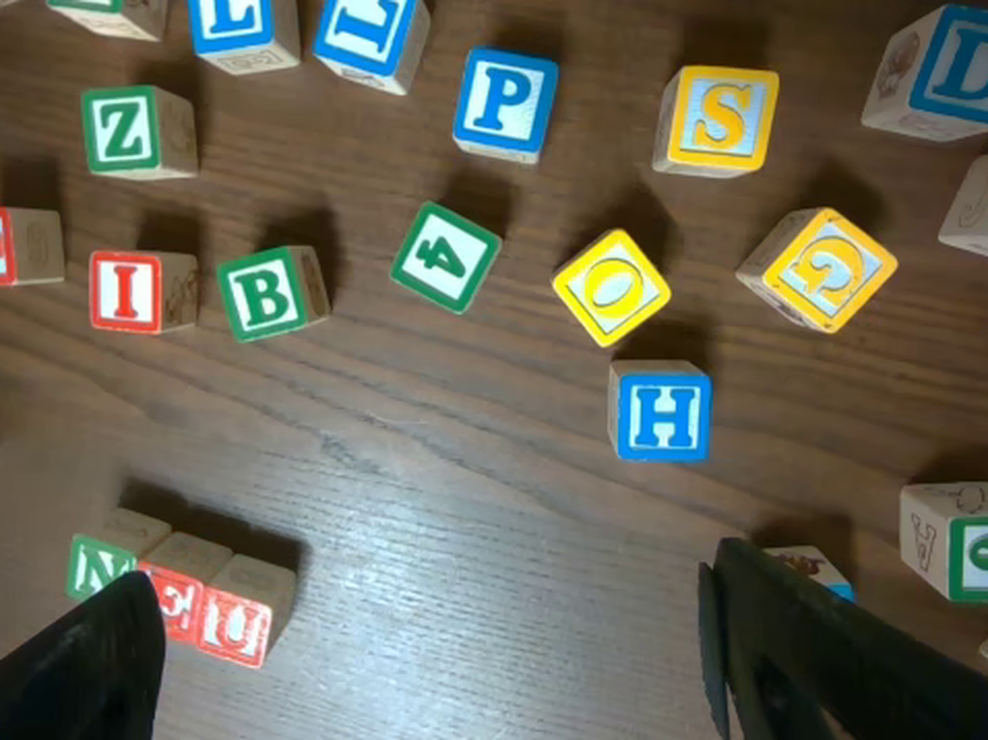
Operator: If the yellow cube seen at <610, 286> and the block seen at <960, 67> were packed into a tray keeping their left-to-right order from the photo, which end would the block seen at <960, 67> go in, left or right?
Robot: right
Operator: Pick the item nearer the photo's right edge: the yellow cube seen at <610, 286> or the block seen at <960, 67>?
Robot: the block
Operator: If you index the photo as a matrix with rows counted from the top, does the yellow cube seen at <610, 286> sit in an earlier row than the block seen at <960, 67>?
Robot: no
